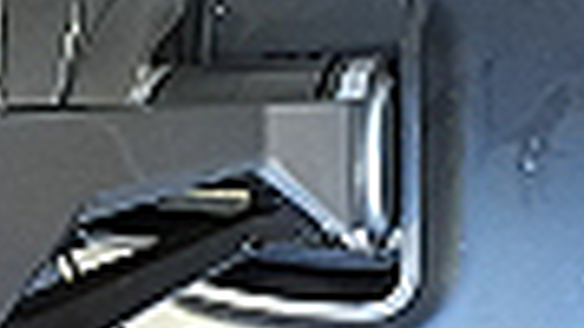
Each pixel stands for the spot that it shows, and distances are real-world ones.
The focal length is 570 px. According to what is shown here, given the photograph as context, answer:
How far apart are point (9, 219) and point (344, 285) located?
1.091ft

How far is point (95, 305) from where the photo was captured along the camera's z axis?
16.4 centimetres

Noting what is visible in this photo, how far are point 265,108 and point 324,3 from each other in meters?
0.233

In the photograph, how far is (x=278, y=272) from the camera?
1.542 feet

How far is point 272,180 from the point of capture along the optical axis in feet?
0.912

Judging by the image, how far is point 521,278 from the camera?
1.262ft

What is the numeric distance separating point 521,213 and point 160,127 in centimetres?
27.8

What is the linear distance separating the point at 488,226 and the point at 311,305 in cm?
13.4

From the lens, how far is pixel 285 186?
0.283 m

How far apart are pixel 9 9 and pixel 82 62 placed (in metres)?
0.112

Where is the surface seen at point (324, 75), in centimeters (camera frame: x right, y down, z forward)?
(2.0, -5.6, 35.7)

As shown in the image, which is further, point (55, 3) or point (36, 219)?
point (55, 3)

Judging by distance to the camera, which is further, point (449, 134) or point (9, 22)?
point (9, 22)

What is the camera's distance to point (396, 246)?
0.416 meters

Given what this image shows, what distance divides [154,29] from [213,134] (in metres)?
0.307

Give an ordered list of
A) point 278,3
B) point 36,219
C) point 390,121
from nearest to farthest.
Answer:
point 36,219 → point 390,121 → point 278,3

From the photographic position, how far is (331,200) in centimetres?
31.5

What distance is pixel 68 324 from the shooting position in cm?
15.5

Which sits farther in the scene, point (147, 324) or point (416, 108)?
point (147, 324)

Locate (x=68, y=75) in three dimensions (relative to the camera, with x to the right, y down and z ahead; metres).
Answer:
(-0.212, -0.084, 0.528)

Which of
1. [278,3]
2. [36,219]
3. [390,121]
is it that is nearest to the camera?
[36,219]

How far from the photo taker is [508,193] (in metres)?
0.386

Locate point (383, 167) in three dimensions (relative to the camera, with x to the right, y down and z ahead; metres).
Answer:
(0.056, 0.002, 0.354)
